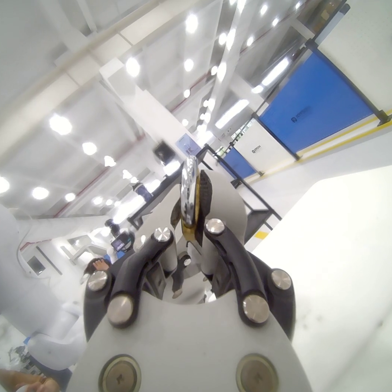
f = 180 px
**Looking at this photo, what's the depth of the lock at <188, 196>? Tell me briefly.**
Estimated at 0.13 m.

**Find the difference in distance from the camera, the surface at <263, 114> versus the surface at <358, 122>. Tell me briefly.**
About 0.84 m further away.

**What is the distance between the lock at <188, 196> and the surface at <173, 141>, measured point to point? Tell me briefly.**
Approximately 3.20 m.

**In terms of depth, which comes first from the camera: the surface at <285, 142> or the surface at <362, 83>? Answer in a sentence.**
The closer one is the surface at <362, 83>.

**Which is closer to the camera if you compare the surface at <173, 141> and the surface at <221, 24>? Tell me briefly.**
The surface at <173, 141>.

